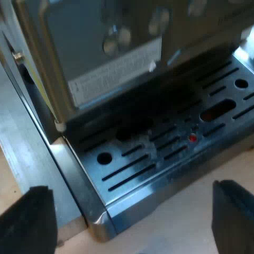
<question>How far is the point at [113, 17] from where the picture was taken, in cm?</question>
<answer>The depth of the point at [113, 17] is 18.0 cm.</answer>
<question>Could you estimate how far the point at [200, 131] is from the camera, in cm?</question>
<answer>The point at [200, 131] sits 41.6 cm from the camera.</answer>
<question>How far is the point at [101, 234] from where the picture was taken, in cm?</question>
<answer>Looking through the camera, the point at [101, 234] is about 37.6 cm away.</answer>
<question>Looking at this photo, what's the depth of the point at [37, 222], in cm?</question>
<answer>The estimated depth of the point at [37, 222] from the camera is 9.7 cm.</answer>
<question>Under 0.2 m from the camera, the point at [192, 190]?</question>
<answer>no</answer>
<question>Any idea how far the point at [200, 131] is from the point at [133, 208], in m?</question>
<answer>The point at [200, 131] and the point at [133, 208] are 0.133 m apart.</answer>
